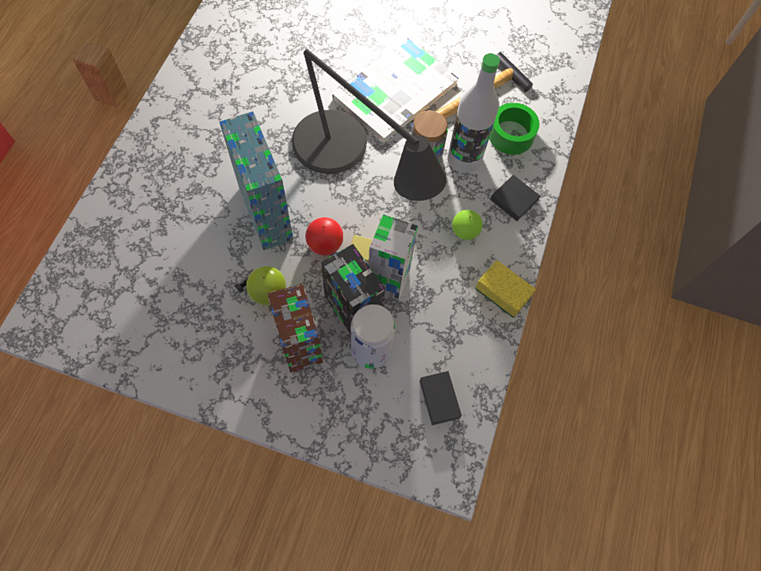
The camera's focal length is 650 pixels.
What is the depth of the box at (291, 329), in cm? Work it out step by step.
True span ≈ 6.1 cm
Edges: (278, 333), (313, 323)
Apparent span = √((313 − 278)² + (333 − 323)²) = 36 px
Distance from the camera = focal length × true span ÷ apparent span = 650 × 6.1 ÷ 36 = 110.1 cm
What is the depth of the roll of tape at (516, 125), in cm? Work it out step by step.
True span ≈ 11.4 cm
Edges: (507, 153), (523, 104)
Apparent span = √((523 − 507)² + (153 − 104)²) = 52 px
Distance from the camera = focal length × true span ÷ apparent span = 650 × 11.4 ÷ 52 = 142.5 cm
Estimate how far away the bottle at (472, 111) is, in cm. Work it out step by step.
True span ≈ 7.3 cm
Edges: (458, 107), (494, 118)
Apparent span = √((494 − 458)² + (118 − 107)²) = 38 px
Distance from the camera = focal length × true span ÷ apparent span = 650 × 7.3 ÷ 38 = 124.9 cm
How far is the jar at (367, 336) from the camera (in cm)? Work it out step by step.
True span ≈ 7.1 cm
Edges: (351, 336), (393, 336)
Apparent span = 393 − 351 = 42 px
Distance from the camera = focal length × true span ÷ apparent span = 650 × 7.1 ÷ 42 = 109.9 cm
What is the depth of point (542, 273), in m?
2.186
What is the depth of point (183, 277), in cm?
128.8
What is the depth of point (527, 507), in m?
1.887
